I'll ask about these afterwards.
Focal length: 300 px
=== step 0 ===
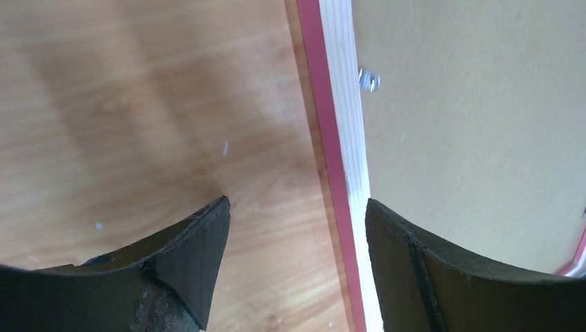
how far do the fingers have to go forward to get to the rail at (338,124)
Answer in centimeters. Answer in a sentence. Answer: Only counting the approach direction, the rail at (338,124) is forward of the fingertip plane by 2.8 cm.
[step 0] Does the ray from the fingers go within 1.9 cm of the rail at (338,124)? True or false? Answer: False.
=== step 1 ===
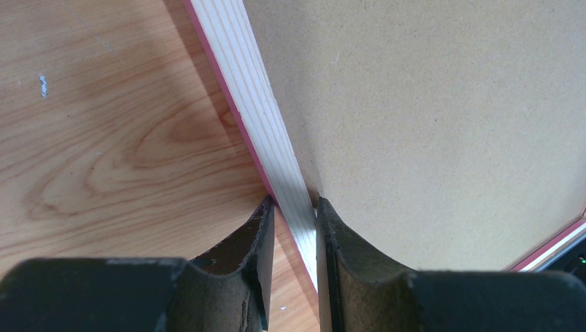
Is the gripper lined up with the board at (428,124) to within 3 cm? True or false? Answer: False.
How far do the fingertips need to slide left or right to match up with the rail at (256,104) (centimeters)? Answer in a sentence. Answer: To be in line with the rail at (256,104), the fingertips should slide 1.5 cm to the left.
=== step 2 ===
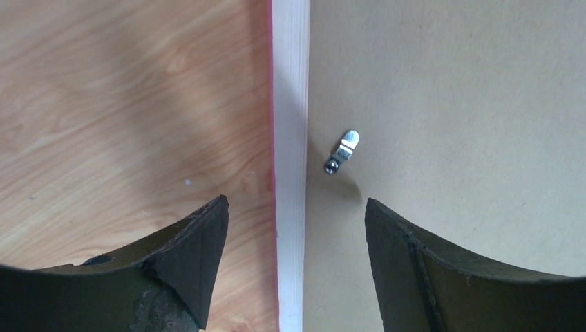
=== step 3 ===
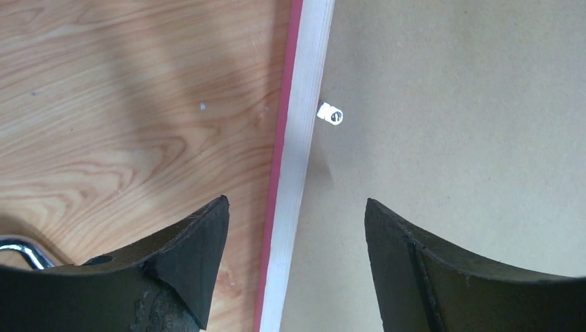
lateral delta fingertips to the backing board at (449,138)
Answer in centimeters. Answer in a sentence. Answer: For the fingers to line up with the backing board at (449,138), the hand should shift 9.9 cm to the right.
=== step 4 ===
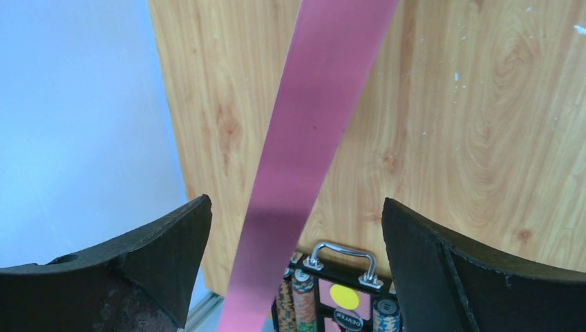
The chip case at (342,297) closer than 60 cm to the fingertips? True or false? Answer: True.
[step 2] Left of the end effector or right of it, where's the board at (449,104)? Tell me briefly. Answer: The board at (449,104) lies to the gripper's right.
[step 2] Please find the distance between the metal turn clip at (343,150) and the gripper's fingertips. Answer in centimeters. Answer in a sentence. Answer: Distance from the claw tips to the metal turn clip at (343,150) is estimated at 3.7 cm.
